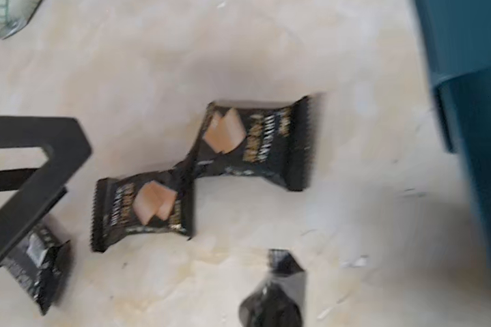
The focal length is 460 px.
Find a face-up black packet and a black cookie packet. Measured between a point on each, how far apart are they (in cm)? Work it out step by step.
Face-up black packet: at (39, 261), depth ≈ 33.0 cm
Black cookie packet: at (253, 138), depth ≈ 28.4 cm
Difference in the image plane ≈ 17.2 cm
Depth difference = 33.0 - 28.4 = 4.6 cm
Distance = √(difference in the image plane² + depth difference²) = √(17.2² + 4.6²) = 17.8 cm
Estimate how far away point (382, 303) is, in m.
0.239
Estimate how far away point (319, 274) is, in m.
0.259
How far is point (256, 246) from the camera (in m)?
0.282
